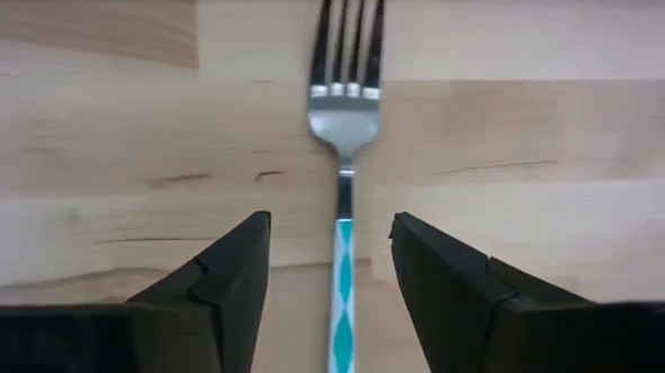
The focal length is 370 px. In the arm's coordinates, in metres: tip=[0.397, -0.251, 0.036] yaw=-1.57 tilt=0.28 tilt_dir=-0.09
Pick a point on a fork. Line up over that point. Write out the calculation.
Fork: pixel (342, 138)
Spot straight below the gripper: (326, 205)
Offset right in the image ≈ 0.006 m
Offset up in the image ≈ 0.028 m
Image right, in the arm's axes = (cos(yaw), sin(yaw)) = (cos(-1.57), sin(-1.57)) = (0.001, -1.000)
Image up, in the arm's axes = (-sin(yaw), cos(yaw)) = (1.000, 0.001)
Move = offset right · image right + offset up · image up = 0.006 · (0.001, -1.000) + 0.028 · (1.000, 0.001) = (0.028, -0.006) m
New position = tip + move = (0.397, -0.251) + (0.028, -0.006) = (0.425, -0.257) m
Length of the move = √(0.028² + (-0.006)²) = 0.029 m
Lined up before moving (within 0.02 m)? 0.029 ≥ 0.02, so no
